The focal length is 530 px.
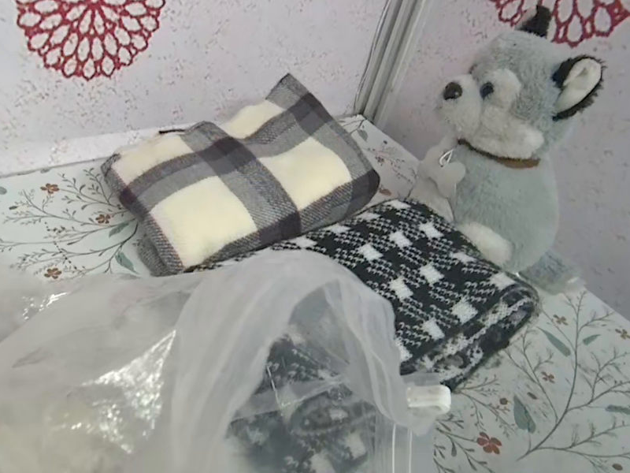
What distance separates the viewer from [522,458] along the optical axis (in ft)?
1.456

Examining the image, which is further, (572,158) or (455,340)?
(572,158)

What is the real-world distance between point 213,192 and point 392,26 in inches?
17.51

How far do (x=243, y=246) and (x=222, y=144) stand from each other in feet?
0.405

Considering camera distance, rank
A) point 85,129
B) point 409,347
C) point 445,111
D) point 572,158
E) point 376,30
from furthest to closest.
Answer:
point 376,30, point 572,158, point 85,129, point 445,111, point 409,347

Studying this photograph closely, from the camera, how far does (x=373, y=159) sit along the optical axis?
74.0cm

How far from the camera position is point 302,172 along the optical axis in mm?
546

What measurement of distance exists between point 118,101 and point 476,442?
0.487m

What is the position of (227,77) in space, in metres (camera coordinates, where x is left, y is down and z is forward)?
(0.118, -0.194, 0.678)

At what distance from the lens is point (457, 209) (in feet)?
1.892

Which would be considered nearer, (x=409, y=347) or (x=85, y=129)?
(x=409, y=347)

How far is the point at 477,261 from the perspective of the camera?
1.636 feet

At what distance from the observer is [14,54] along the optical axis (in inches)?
19.24

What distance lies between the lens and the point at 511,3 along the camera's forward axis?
69.6 centimetres

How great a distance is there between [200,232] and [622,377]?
39.9cm

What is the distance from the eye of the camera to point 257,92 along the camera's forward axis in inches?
28.55

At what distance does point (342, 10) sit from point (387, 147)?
18.4cm

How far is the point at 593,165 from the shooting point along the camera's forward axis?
67.2 centimetres

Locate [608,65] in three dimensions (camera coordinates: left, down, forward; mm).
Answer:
(-301, -171, 641)

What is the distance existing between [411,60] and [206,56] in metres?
0.323

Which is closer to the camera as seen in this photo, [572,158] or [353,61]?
[572,158]

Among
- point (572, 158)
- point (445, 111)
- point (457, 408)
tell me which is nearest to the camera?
point (457, 408)

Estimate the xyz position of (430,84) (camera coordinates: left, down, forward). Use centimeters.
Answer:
(-15.3, -20.3, 80.2)
